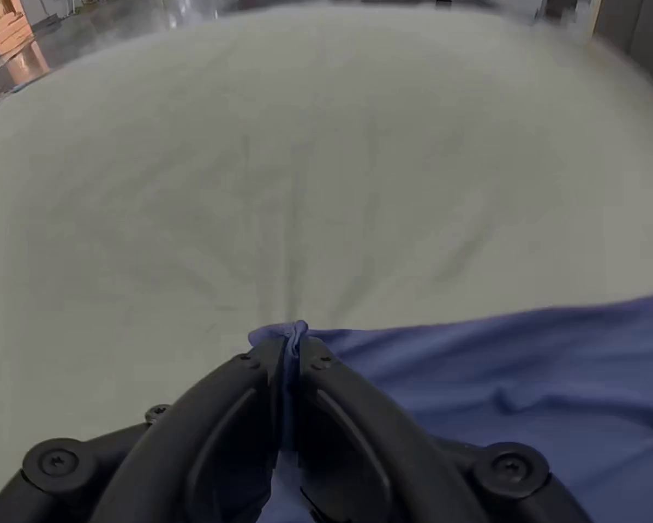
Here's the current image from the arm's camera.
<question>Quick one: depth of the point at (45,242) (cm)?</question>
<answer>Roughly 20.3cm.</answer>
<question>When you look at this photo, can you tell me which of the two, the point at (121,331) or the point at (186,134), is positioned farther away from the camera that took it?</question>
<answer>The point at (186,134).</answer>
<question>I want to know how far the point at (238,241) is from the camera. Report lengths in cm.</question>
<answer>Roughly 21.2cm.</answer>
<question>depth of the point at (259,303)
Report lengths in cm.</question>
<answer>Roughly 19.0cm.</answer>
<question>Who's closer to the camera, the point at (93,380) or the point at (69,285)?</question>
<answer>The point at (93,380).</answer>
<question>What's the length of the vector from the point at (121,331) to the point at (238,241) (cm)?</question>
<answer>Roughly 10.4cm.</answer>
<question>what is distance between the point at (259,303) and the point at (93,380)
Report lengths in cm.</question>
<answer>Roughly 12.4cm.</answer>
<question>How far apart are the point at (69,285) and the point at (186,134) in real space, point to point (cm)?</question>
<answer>Roughly 18.5cm.</answer>
